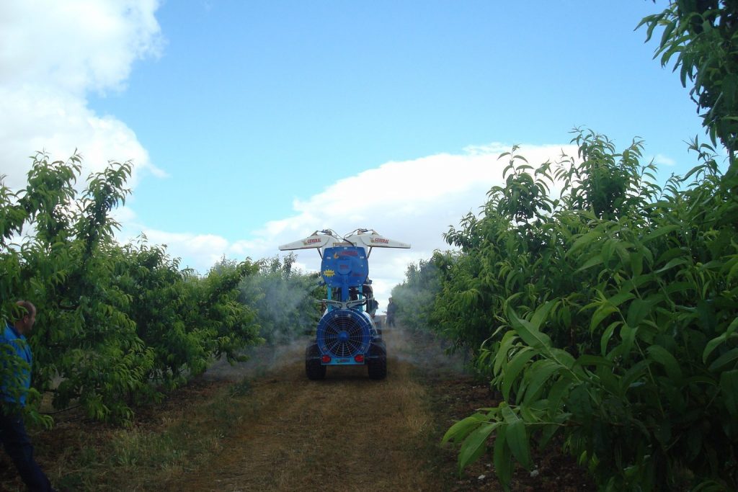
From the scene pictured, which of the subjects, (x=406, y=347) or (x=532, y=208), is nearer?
(x=532, y=208)

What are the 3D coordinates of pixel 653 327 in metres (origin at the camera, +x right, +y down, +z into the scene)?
(0.94, 0.27, 1.98)

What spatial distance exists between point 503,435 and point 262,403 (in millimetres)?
9887

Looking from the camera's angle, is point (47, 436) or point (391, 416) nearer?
point (47, 436)

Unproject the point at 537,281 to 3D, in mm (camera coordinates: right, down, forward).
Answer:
(1184, 249, 4188)

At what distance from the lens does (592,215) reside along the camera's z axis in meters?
2.60

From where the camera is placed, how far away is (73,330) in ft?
20.3

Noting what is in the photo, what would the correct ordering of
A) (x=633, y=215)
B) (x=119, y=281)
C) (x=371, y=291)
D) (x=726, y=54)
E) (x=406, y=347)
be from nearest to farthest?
(x=726, y=54) → (x=633, y=215) → (x=119, y=281) → (x=371, y=291) → (x=406, y=347)

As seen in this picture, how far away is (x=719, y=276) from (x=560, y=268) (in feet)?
4.52

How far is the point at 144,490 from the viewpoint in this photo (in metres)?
5.90

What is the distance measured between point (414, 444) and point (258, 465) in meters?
2.00

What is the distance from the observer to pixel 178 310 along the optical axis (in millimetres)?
10891

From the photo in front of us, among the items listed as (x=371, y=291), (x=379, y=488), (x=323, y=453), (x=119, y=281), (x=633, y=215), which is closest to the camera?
(x=633, y=215)

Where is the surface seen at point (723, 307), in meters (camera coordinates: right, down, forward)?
(1.20, 0.21, 2.02)

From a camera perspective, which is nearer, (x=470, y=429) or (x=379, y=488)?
(x=470, y=429)

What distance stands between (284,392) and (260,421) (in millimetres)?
2998

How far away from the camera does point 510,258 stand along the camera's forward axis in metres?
5.26

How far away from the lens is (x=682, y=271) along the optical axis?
7.16 ft

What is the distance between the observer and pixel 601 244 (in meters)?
2.17

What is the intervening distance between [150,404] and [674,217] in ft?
32.7

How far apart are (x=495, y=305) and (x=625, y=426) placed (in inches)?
208

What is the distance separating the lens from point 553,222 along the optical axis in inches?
177

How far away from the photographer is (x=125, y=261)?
8250mm
